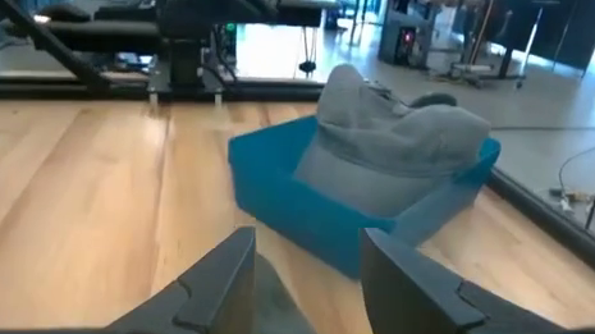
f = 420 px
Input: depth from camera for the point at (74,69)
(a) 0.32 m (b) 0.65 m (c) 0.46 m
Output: (b)
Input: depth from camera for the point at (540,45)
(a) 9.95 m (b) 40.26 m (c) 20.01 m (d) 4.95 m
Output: (d)
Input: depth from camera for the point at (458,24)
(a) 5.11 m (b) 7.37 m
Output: (a)
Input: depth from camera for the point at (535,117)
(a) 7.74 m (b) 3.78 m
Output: (b)
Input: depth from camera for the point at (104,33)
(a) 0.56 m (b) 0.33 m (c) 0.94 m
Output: (c)
